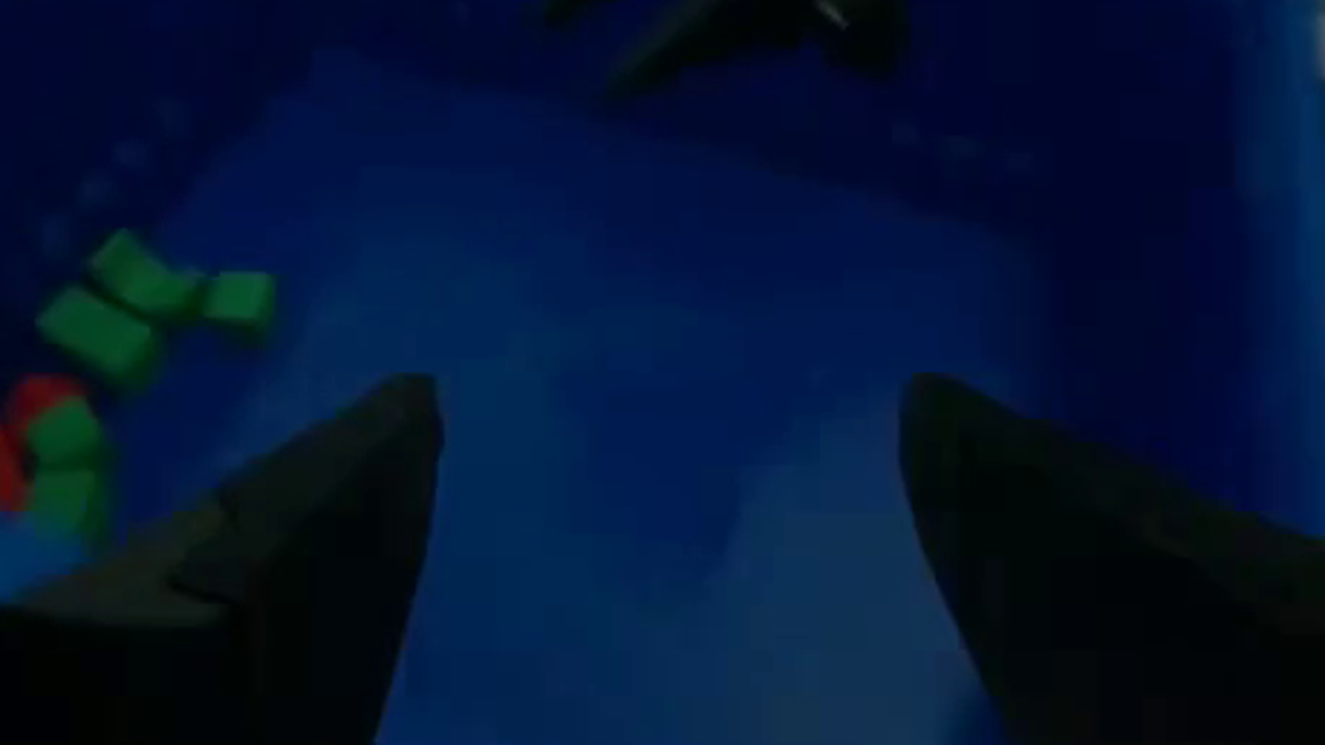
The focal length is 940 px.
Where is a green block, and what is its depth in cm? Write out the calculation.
Position in the image: (90, 330)
Edges: (50, 304), (154, 370)
Size in the image = sqrt((154 - 50)^2 + (370 - 304)^2) = 123 px
Actual size: about 6.7 cm
Distance = focal length * actual size / size in the image = 940 * 6.7 / 123 = 51.2 cm
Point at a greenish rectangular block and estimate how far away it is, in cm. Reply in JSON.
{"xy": [64, 503], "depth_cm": 42.1}
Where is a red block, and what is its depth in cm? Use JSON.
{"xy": [41, 391], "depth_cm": 46.9}
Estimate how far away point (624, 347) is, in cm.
51.5
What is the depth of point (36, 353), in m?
0.49
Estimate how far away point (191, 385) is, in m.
0.50
